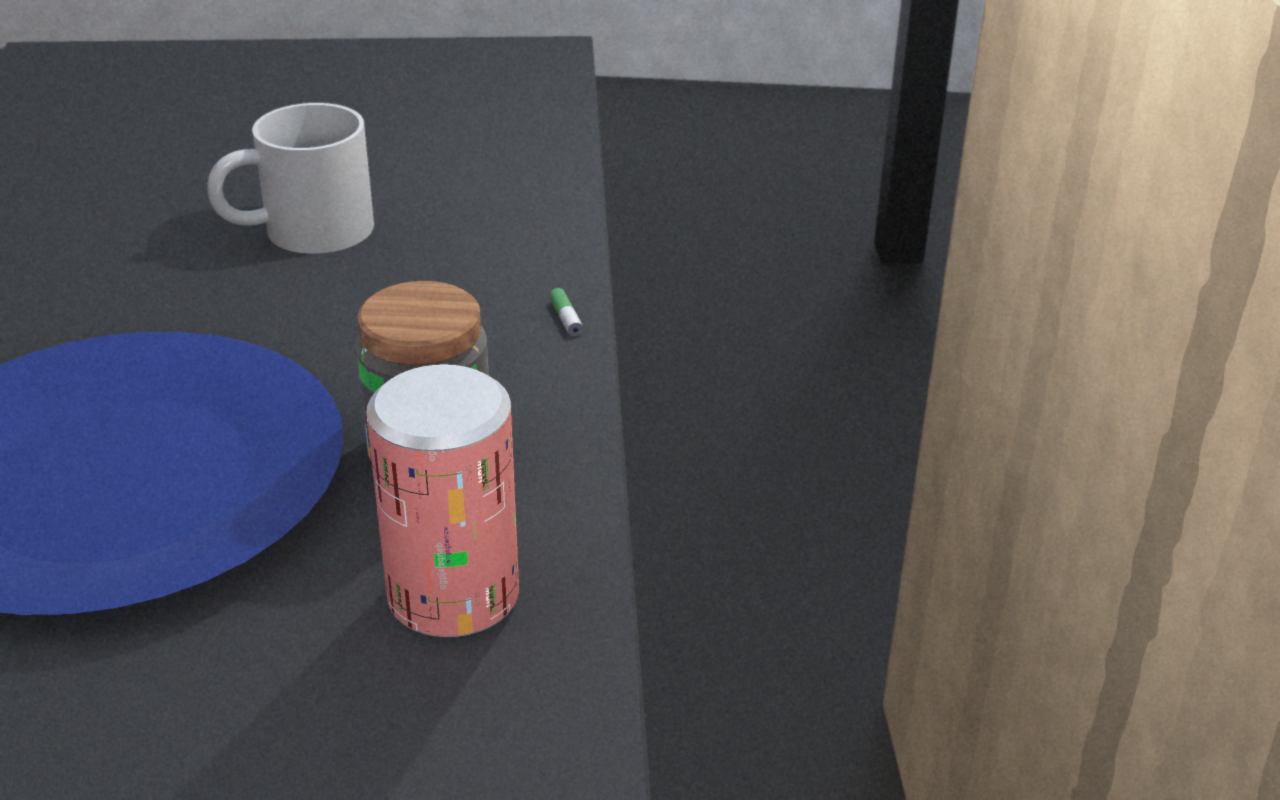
The depth of the spot at pixel [678, 189] is 119.9 in.
The depth of the can at [445, 498] is 27.6 in.
The depth of the plate at [151, 465] is 33.8 in.
